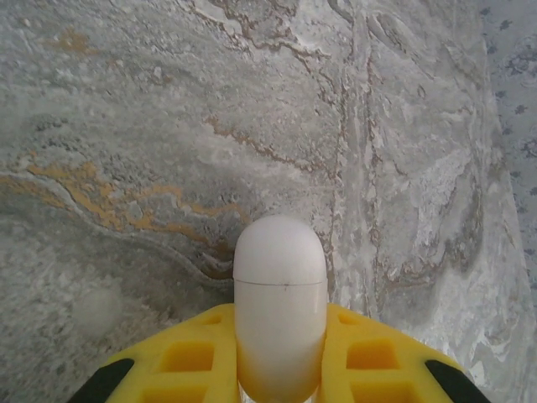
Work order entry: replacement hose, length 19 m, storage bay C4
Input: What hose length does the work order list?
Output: 19 m
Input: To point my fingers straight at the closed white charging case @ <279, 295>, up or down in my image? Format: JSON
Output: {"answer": "up"}
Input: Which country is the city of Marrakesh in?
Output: Marrakesh is in Morocco.
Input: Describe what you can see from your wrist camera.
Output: A smooth white object with rounded ends sits between two yellow gripper fingers at the bottom of the view. Behind it is a grey, marbled surface with brown and tan veins. A strip of pale bluish-grey patterned material shows at the upper right.
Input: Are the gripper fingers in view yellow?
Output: Yes, they are yellow.
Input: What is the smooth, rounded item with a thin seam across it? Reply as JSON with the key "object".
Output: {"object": "white case with a rounded end"}
